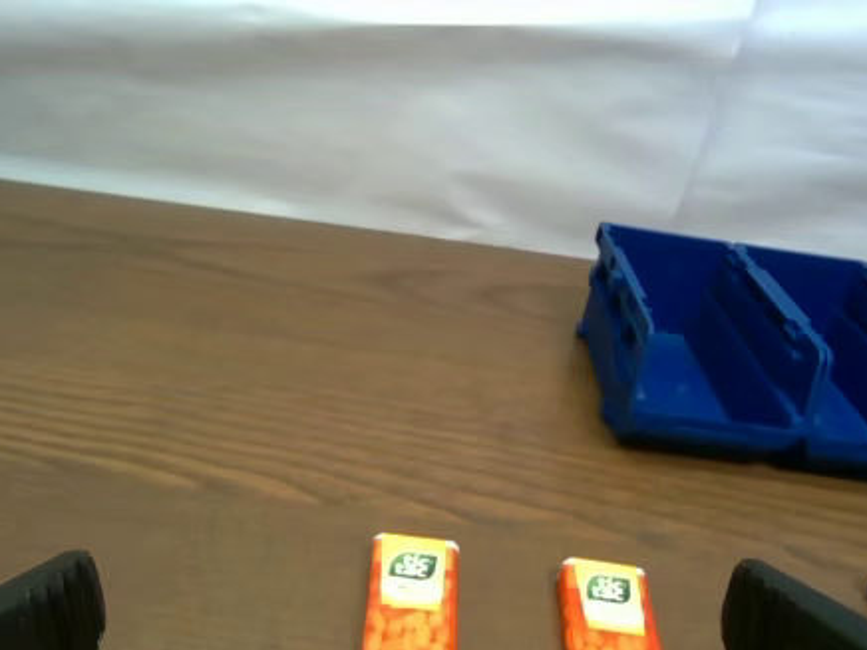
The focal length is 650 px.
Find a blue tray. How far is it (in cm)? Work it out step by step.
Position in the image: (706, 350)
Opposite edges: (579, 326), (828, 366)
Size in the image = √((828 - 579)² + (366 - 326)²) = 252 px
Physical size ≈ 16.1 cm
Distance from the camera = focal length · physical size / size in the image = 650 · 16.1 / 252 = 41.5 cm
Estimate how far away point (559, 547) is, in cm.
31.5
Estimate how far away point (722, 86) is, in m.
0.511
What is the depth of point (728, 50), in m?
0.495
